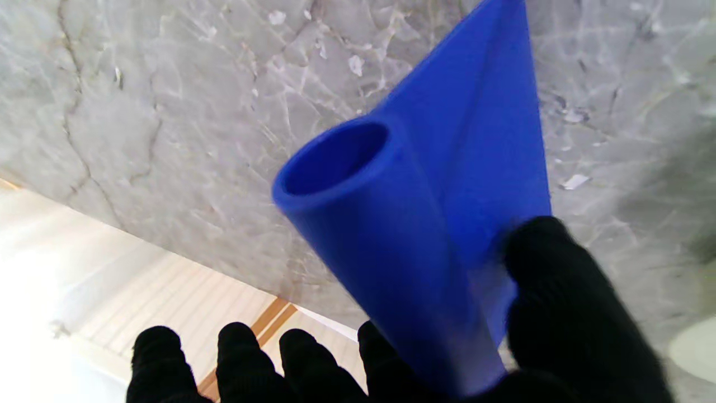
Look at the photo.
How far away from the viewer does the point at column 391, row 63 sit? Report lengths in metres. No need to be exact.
Roughly 0.12 m from the viewpoint.
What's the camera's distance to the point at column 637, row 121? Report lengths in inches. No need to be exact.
It's roughly 4 in from the lens.
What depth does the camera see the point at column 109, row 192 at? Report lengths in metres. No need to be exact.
The camera is 0.28 m from the point at column 109, row 192.
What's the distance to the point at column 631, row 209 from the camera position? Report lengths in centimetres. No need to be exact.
I'd estimate 13 cm.
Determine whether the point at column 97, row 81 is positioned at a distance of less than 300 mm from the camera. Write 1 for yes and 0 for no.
1
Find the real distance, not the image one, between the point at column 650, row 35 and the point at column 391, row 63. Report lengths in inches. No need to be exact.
Roughly 3 in.
